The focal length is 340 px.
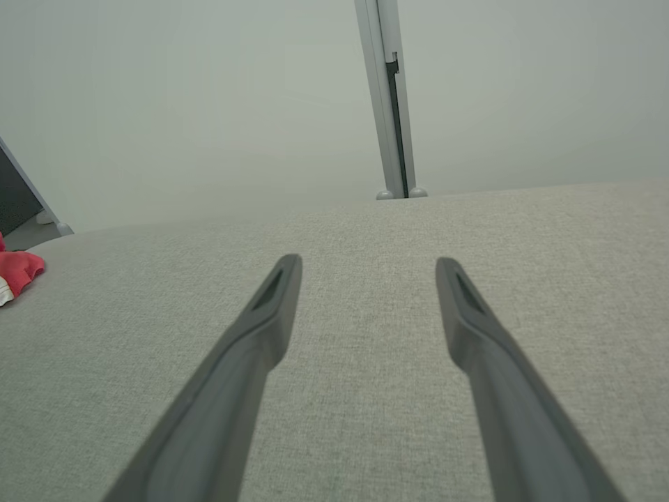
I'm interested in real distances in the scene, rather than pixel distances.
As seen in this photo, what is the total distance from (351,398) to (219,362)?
0.146 meters

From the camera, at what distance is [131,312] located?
13.01 inches

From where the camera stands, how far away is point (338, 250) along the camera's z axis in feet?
1.098

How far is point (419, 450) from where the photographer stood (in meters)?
0.168

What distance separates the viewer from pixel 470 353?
76 mm

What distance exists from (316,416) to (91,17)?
2.828 ft

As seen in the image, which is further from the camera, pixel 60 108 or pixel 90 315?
pixel 60 108

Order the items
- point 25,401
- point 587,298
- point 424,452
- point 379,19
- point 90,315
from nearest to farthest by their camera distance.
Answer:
point 424,452
point 587,298
point 25,401
point 90,315
point 379,19

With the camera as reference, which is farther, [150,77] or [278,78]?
[150,77]

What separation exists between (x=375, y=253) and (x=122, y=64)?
720 mm

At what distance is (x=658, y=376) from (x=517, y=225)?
173mm

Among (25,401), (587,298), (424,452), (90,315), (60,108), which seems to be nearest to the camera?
(424,452)

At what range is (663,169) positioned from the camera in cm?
52.9

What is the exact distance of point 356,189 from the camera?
2.394ft

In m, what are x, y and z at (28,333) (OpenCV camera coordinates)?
(-0.292, 0.079, 0.347)

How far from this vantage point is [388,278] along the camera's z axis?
0.918ft

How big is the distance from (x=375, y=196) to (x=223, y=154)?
0.345 metres

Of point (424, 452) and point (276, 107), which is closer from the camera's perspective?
point (424, 452)

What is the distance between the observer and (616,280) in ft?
0.721

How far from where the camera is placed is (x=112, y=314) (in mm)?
337

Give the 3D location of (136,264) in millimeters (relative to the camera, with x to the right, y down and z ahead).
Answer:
(-229, 16, 420)

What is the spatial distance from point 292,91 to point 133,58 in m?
0.334

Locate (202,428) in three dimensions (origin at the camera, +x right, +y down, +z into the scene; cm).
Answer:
(-2.2, 3.0, 6.0)
